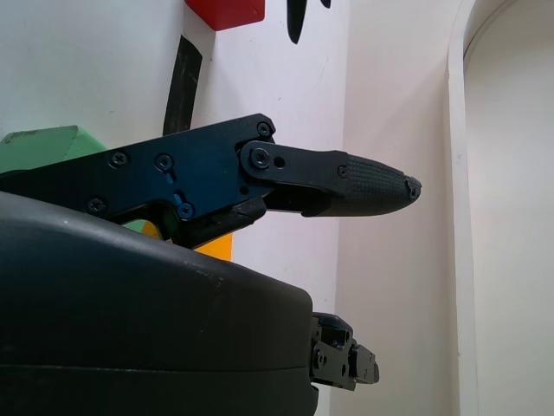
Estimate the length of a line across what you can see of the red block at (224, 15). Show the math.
Physical size ≈ 5.4 cm
Opposite edges: (198, 15), (264, 15)
Apparent size = 264 - 198 = 66 px
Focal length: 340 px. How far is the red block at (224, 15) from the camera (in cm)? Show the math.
Distance = focal length × physical size / apparent size = 340 × 5.4 / 66 = 27.8 cm
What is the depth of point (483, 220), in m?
0.79
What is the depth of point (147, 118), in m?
0.22
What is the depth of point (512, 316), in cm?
72.2
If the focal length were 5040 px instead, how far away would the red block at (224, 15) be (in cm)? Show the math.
Distance = focal length × physical size / apparent size = 5040 × 5.4 / 66 = 412.4 cm
